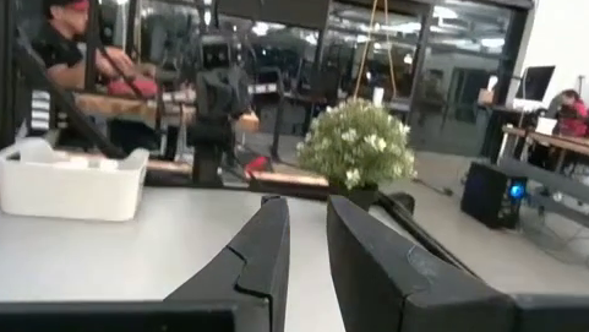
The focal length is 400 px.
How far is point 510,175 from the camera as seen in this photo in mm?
3177

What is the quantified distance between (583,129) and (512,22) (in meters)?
2.17

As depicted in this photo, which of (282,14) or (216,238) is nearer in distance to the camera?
(216,238)

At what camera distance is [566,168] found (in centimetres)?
321.8

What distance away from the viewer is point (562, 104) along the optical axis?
10.887 ft

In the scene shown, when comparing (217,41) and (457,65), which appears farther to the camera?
(457,65)

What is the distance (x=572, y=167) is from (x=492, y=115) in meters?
0.93

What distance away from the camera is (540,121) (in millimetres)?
3309

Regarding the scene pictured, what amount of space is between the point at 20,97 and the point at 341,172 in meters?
0.56

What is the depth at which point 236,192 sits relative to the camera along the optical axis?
75.9cm

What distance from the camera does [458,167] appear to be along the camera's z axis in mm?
4766

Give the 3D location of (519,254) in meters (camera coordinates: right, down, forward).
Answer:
(1.526, 0.596, 2.787)

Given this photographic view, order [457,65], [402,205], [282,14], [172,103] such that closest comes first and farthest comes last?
[172,103] → [402,205] → [282,14] → [457,65]

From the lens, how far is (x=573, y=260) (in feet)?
9.22

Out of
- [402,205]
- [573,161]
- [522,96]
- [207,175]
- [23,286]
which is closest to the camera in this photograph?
[23,286]

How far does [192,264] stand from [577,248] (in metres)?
3.34

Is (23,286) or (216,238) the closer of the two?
(23,286)

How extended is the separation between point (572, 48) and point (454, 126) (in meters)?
1.42

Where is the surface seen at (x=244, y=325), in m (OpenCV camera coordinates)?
(-0.005, 0.017, 0.043)

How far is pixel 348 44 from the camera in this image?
446.5 cm

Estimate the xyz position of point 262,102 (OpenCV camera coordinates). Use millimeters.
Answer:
(-51, -101, 626)

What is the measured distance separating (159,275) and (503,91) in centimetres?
428.1

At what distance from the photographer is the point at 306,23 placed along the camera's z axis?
432.7 centimetres
